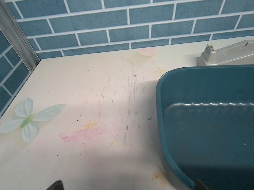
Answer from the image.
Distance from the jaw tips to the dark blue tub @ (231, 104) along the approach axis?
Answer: 143 mm more.
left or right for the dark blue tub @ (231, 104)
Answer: Easy: right.
